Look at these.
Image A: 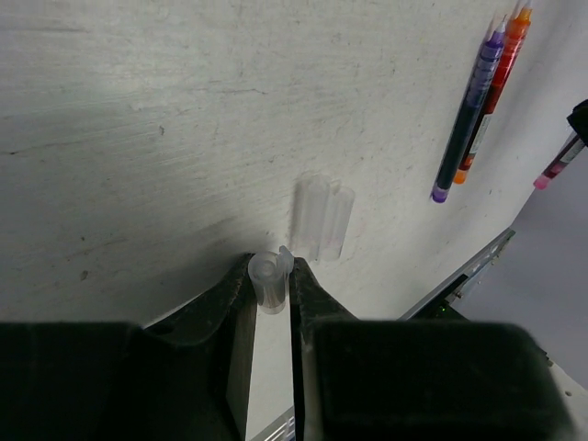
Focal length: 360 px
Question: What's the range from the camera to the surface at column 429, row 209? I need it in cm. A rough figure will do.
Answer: In this image, the depth of the surface at column 429, row 209 is roughly 28 cm.

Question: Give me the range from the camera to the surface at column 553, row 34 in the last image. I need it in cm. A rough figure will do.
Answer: The surface at column 553, row 34 in the last image appears at a camera distance of 25 cm.

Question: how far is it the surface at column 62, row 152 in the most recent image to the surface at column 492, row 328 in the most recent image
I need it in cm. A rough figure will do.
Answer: The surface at column 62, row 152 in the most recent image and the surface at column 492, row 328 in the most recent image are 9 cm apart.

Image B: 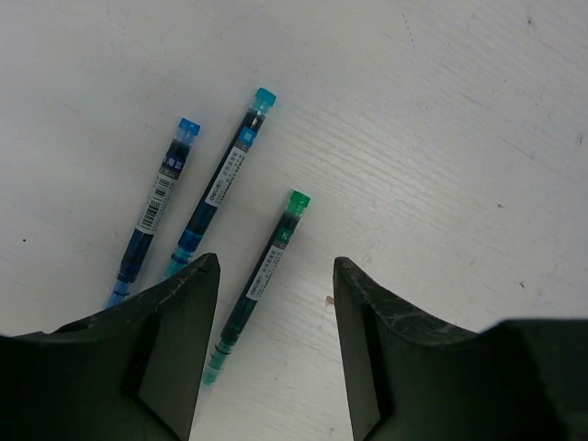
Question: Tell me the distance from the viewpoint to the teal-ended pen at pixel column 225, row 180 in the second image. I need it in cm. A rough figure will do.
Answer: The range from the camera to the teal-ended pen at pixel column 225, row 180 in the second image is 17 cm.

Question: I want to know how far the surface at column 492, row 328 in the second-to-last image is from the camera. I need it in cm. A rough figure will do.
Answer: As far as I can tell, the surface at column 492, row 328 in the second-to-last image is 3 cm from the camera.

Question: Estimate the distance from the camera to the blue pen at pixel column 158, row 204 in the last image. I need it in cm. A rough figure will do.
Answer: The blue pen at pixel column 158, row 204 in the last image lies at roughly 17 cm from the camera.

